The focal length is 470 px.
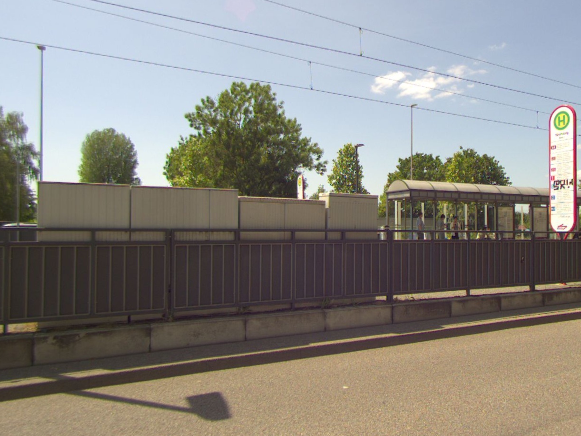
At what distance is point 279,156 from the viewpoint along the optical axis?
2061 inches

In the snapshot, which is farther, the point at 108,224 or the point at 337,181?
the point at 337,181

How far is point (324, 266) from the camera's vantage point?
5.93 metres

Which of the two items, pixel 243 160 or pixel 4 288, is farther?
pixel 243 160

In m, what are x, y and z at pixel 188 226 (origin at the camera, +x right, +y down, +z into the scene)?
(-1.09, 0.09, 5.29)

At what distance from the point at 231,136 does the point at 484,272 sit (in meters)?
44.7

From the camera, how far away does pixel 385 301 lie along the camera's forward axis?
243 inches

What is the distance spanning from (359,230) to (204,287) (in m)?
2.12

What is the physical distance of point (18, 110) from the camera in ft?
184

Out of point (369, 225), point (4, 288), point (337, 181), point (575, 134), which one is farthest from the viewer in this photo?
point (337, 181)

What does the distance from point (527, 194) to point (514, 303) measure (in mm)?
17807

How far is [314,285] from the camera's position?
5895mm

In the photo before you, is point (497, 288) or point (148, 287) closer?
point (148, 287)

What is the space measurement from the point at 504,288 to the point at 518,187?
1724 centimetres

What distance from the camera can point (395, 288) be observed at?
6297 millimetres

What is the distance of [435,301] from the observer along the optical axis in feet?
21.1

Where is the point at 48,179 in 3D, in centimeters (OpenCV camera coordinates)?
(-231, -35, 487)

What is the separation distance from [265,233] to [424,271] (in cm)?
238

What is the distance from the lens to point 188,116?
49.7 m

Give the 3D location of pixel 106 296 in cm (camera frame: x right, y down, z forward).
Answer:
(-182, 76, 495)

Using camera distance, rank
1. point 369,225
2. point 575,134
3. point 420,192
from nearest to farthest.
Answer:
point 369,225 < point 575,134 < point 420,192

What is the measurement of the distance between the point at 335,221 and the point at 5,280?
3514 mm

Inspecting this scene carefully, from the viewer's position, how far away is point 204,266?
532 centimetres
